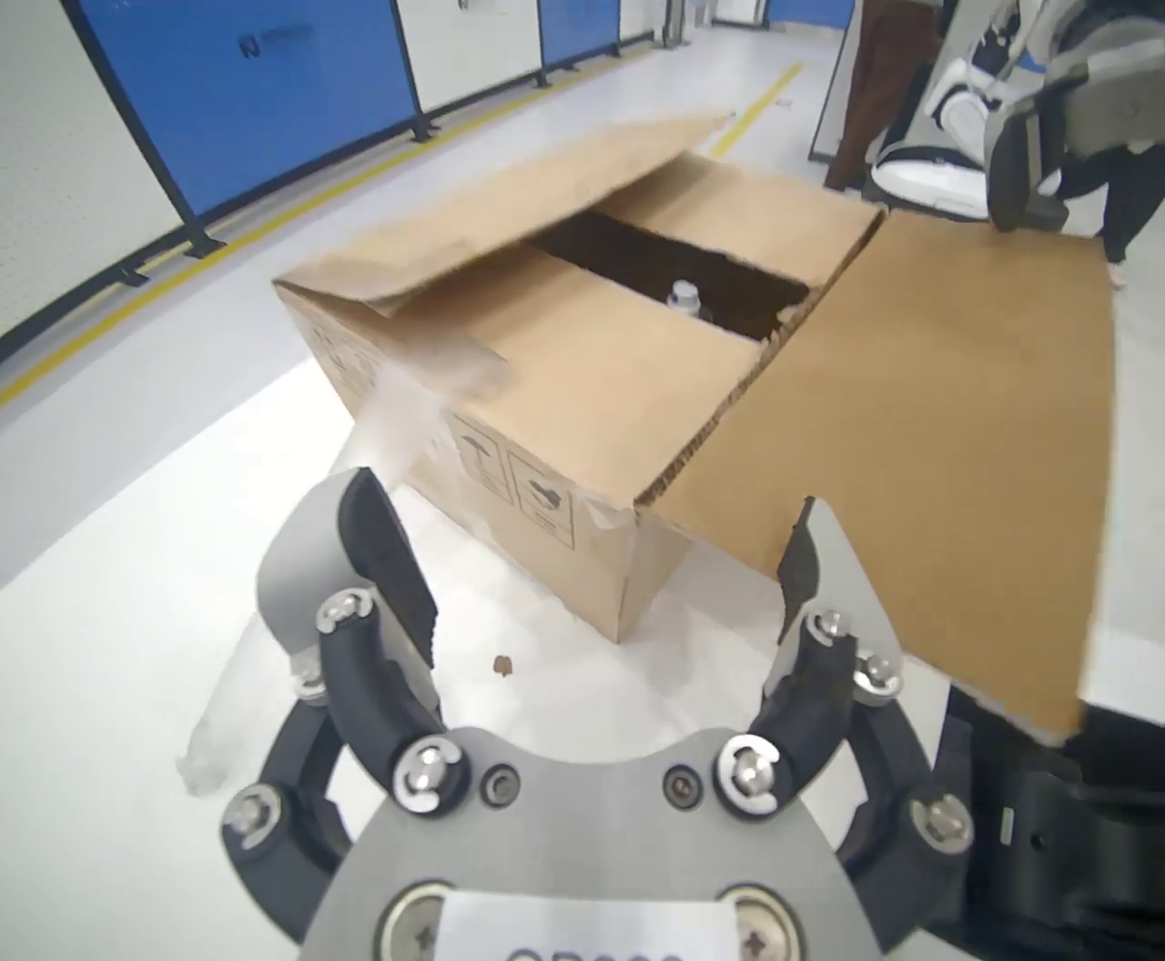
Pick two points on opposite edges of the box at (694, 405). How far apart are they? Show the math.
Actual size ≈ 30.4 cm
Edge pixels: (655, 593), (744, 170)
Size in the image = √((744 − 655)² + (593 − 170)²) = 432 px
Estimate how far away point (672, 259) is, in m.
0.296
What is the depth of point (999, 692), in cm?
11.1
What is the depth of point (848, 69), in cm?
198.7
